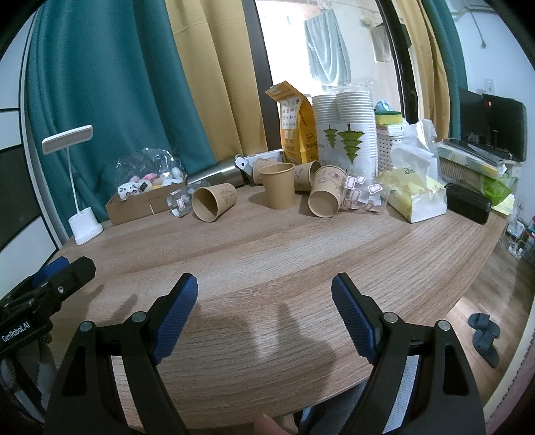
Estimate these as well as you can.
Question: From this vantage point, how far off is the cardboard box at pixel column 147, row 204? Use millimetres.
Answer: It's 500mm away.

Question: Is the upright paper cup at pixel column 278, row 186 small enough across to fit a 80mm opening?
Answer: yes

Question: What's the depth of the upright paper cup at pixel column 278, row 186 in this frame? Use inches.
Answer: Somewhere near 14.7in.

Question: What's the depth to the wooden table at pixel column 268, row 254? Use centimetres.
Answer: Around 28.6cm.

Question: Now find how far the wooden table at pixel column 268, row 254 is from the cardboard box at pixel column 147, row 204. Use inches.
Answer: approx 15.7in

